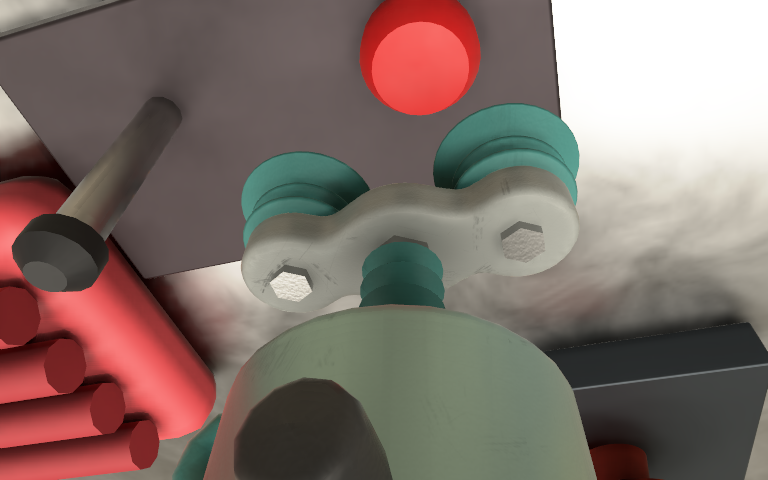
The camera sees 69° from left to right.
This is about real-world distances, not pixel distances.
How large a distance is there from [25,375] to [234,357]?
124 millimetres

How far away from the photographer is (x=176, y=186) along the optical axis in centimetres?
25.8

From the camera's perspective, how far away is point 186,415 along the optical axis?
0.324 metres

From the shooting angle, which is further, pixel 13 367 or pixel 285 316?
pixel 285 316

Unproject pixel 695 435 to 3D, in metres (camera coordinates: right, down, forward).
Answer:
(0.190, 0.119, 0.342)

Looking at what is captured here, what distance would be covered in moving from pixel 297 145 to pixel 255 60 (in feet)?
0.130

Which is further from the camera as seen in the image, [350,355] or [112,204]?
[112,204]

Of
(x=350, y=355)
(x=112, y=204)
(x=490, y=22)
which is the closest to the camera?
(x=350, y=355)

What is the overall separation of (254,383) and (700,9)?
22.4cm

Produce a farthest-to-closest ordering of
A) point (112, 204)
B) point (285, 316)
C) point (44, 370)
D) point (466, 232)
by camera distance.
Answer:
point (285, 316) → point (44, 370) → point (112, 204) → point (466, 232)

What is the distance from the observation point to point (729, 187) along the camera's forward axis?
263 millimetres

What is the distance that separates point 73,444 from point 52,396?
3.7cm

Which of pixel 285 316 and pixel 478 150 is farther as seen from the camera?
pixel 285 316

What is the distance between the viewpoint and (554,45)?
0.211 m

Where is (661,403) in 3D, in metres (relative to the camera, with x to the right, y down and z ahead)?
(0.160, 0.094, 0.322)

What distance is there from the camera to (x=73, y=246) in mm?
157

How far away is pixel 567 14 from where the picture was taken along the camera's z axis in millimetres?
215

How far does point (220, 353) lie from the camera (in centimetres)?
35.4

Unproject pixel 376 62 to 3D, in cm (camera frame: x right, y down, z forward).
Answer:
(-0.3, -6.2, 19.4)

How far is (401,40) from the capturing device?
189 mm

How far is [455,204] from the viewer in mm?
109

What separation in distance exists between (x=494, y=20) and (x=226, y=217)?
0.149 m

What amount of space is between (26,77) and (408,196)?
19.8cm
